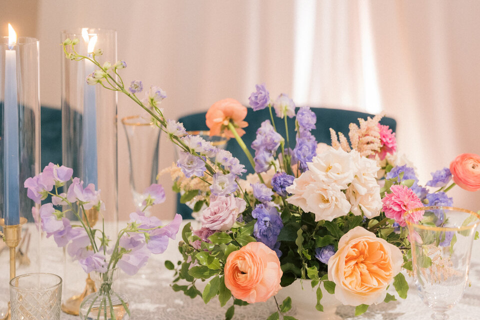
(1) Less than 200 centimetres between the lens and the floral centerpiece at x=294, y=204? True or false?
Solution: true
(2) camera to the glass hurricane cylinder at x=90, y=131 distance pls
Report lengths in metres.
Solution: Estimated at 1.186 metres.
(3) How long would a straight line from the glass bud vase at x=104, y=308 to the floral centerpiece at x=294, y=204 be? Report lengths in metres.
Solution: About 0.264 metres apart.
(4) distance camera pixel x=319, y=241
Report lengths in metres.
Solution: Depth: 1.071 metres.
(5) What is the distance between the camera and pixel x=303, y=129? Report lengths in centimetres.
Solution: Around 114.9 centimetres.
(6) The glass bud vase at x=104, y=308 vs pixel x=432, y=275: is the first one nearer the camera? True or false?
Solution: false
